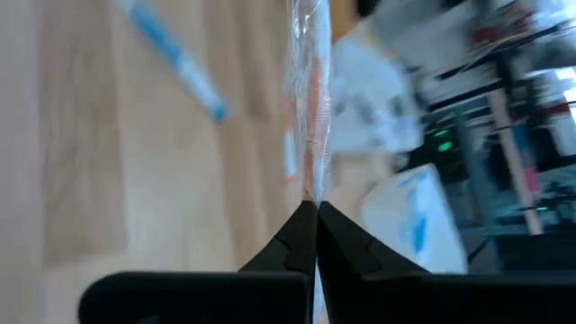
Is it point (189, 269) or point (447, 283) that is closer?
point (447, 283)

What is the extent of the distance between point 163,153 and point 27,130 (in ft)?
0.28

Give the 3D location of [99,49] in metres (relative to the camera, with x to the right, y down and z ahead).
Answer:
(-0.144, -0.086, 0.221)

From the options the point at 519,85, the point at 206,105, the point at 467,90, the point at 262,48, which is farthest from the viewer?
the point at 467,90

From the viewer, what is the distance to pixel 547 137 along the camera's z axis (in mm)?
2692

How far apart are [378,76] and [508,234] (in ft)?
10.29

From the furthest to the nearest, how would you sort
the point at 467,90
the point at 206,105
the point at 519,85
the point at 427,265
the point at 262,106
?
the point at 467,90
the point at 519,85
the point at 427,265
the point at 262,106
the point at 206,105

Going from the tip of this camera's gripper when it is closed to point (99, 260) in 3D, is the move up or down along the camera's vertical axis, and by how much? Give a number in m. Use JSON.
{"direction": "down", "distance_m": 0.045}

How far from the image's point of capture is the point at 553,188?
2.63 meters

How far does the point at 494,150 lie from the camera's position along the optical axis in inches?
111.12

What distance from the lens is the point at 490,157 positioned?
283.4cm

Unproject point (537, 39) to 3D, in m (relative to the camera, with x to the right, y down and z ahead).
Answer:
(2.407, -1.197, 2.801)

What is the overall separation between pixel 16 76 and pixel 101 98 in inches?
1.81

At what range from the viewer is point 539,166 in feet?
8.87

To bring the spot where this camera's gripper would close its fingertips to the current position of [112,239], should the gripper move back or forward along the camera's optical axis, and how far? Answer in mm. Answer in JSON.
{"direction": "forward", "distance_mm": 90}

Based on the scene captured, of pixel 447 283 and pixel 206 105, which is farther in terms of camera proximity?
pixel 206 105

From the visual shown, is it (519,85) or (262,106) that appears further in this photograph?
(519,85)

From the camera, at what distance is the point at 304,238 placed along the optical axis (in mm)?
75

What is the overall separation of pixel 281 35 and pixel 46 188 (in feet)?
1.05

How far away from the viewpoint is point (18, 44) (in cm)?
18.7

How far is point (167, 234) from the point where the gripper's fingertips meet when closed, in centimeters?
16.2

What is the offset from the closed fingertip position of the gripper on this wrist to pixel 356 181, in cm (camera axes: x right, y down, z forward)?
(9.7, 0.9, 34.7)

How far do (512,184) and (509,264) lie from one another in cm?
75.7

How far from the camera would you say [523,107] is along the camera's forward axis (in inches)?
109.35

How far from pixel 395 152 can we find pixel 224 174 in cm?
26.5

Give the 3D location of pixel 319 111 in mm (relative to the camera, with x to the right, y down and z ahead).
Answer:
(12, -21, 118)

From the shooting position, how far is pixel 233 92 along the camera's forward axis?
12.25 inches
